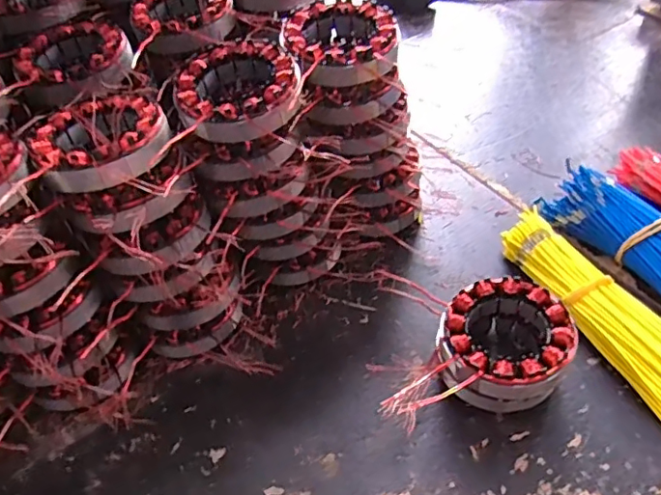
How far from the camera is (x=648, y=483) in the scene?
35.6 cm

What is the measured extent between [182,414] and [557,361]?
0.272 metres

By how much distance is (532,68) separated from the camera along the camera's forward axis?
2.386 ft

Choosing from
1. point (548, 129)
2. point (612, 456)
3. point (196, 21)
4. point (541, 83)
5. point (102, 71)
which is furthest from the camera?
point (541, 83)

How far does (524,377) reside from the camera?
35.6 centimetres

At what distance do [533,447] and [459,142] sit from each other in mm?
355

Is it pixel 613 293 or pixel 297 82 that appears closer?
pixel 297 82

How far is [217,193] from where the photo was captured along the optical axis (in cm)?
41.3

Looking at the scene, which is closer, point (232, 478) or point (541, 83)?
point (232, 478)

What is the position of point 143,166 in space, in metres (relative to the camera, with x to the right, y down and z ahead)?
(-0.118, -0.051, 0.359)

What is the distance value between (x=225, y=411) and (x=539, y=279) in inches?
10.78

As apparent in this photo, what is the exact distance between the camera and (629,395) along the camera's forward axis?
0.402m

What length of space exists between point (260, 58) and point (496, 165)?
0.969ft

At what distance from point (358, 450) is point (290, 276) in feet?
0.534

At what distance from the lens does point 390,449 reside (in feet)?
1.290

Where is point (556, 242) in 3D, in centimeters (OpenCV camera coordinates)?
(19.0, -0.4, 47.2)

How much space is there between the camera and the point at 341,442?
400 millimetres

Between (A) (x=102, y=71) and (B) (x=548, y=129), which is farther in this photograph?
(B) (x=548, y=129)

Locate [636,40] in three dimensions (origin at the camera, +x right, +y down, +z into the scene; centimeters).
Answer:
(41.6, -28.3, 77.0)

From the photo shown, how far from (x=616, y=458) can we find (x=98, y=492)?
353 millimetres

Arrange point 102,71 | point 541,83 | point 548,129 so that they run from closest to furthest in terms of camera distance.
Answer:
point 102,71 < point 548,129 < point 541,83

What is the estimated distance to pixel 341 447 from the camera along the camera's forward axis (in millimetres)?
397

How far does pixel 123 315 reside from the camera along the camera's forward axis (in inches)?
16.31
